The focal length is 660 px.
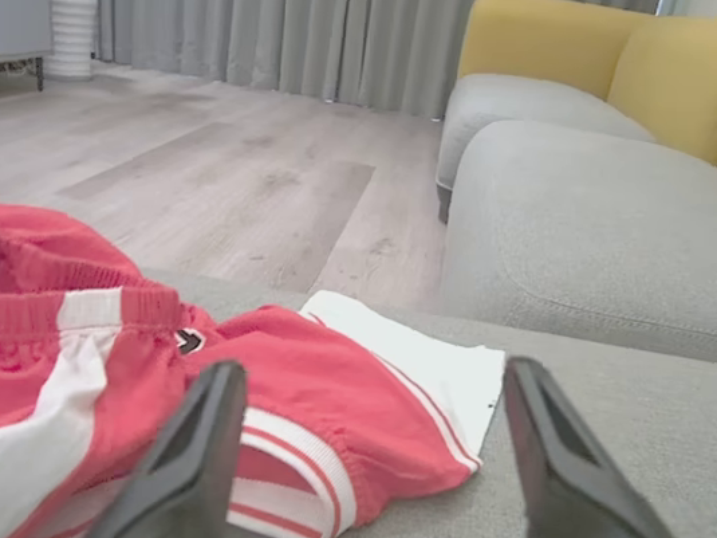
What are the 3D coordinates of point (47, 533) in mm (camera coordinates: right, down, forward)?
(-106, 90, 216)

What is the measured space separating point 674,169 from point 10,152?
5.914 ft

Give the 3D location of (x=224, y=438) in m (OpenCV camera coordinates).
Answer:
(-0.019, 0.024, 0.090)

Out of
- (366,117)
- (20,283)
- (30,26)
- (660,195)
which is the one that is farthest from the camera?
(366,117)

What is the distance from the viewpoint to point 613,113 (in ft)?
6.745

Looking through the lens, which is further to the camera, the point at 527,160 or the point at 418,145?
the point at 418,145

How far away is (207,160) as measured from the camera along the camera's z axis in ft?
7.229

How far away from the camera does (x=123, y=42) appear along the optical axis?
12.399 ft

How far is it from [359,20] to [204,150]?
65.05 inches

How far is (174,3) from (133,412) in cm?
388.5

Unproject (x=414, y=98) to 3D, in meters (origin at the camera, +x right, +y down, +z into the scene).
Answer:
(0.310, -0.933, 3.703)

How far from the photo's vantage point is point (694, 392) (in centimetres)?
39.9

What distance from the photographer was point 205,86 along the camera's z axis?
354.2 cm

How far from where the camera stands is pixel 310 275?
146.6cm

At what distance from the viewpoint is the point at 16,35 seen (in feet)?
8.507

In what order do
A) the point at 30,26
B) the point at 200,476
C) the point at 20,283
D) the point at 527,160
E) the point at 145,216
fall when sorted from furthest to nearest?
1. the point at 30,26
2. the point at 145,216
3. the point at 527,160
4. the point at 20,283
5. the point at 200,476

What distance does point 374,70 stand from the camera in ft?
12.052

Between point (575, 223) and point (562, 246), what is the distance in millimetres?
89

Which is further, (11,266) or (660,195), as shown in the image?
(660,195)

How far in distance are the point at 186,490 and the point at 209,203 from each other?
5.889ft

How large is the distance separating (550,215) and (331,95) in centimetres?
307.9

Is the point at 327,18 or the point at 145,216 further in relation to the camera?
the point at 327,18

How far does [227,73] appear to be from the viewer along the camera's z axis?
3779 mm
